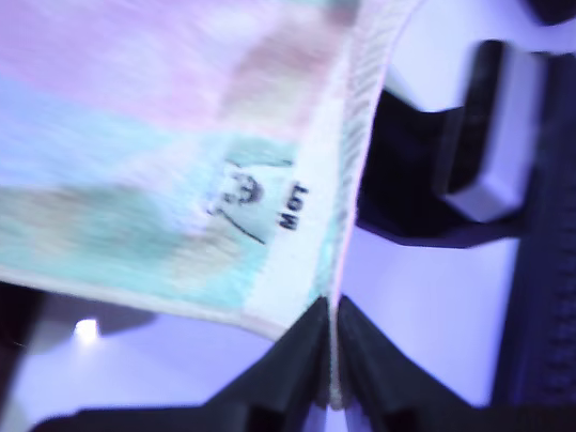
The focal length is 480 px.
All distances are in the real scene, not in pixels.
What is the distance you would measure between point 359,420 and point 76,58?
0.649ft

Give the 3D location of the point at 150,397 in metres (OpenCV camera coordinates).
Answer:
(-0.066, 0.087, 0.239)

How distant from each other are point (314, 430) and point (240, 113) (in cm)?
17.2

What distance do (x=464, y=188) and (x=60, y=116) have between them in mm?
174

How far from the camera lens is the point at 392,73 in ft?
1.001

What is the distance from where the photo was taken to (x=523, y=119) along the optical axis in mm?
195

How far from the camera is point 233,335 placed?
0.849 feet

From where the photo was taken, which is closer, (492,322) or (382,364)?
(382,364)

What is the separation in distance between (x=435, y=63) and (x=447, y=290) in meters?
0.155

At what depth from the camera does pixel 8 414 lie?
211mm

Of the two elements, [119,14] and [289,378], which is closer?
[289,378]

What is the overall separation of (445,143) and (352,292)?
0.374ft

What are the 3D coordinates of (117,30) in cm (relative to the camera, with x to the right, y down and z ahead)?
(-7.9, -8.6, 22.8)

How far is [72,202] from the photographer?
21.5 cm

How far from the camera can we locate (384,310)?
0.974 ft

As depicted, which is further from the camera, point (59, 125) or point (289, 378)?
point (59, 125)

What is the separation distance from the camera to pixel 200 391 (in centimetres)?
25.0

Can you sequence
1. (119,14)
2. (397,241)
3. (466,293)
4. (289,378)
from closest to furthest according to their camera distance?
(289,378)
(119,14)
(397,241)
(466,293)

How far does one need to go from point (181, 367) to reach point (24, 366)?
0.223 feet

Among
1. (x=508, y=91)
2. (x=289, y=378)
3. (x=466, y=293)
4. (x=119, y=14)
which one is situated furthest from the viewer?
(x=466, y=293)

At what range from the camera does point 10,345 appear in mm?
212

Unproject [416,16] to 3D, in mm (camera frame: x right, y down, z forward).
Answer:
(86, -134, 319)

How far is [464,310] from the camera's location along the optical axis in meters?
0.335
